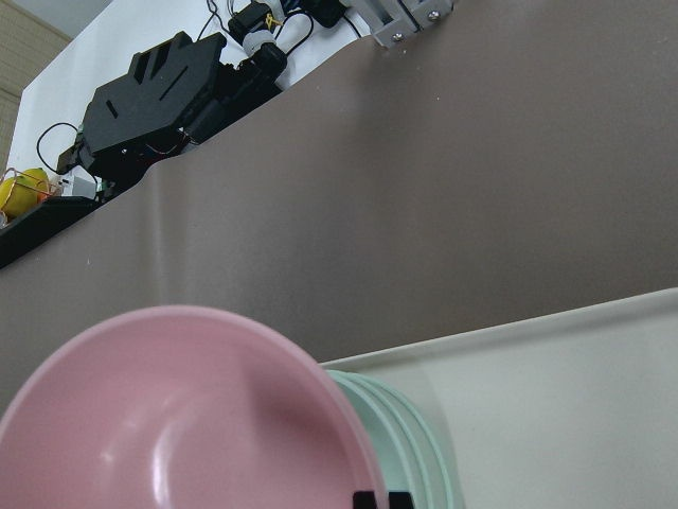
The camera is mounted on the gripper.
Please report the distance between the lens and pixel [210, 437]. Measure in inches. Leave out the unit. 8.1
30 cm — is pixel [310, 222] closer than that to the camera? Nope.
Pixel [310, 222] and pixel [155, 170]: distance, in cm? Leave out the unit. 26.5
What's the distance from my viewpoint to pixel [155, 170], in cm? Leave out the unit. 58.7
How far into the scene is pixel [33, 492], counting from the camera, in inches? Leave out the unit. 7.4
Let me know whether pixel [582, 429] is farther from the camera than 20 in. Nope.
